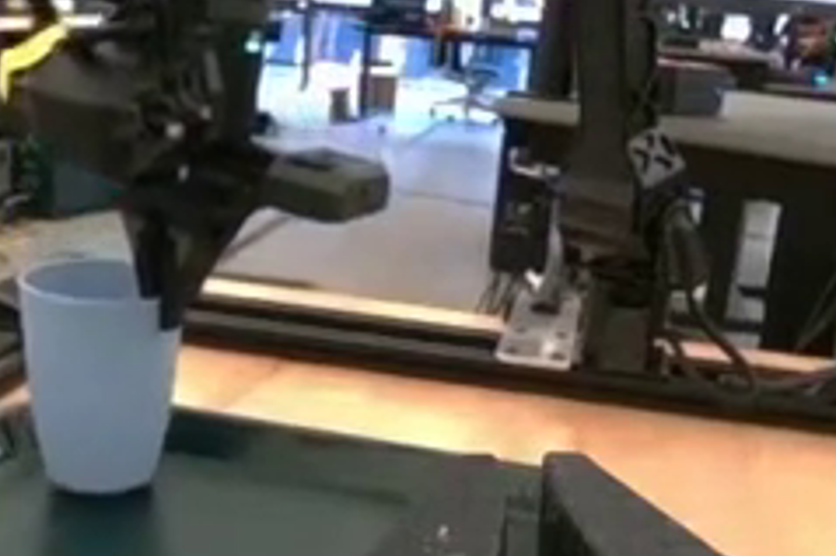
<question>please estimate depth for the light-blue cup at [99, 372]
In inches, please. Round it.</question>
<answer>21 inches, roughly.</answer>
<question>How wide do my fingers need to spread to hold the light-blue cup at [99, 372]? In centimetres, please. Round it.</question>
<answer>My estimate is 7 centimetres.</answer>
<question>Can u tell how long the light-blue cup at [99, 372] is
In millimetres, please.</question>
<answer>It measures roughly 120 millimetres.</answer>
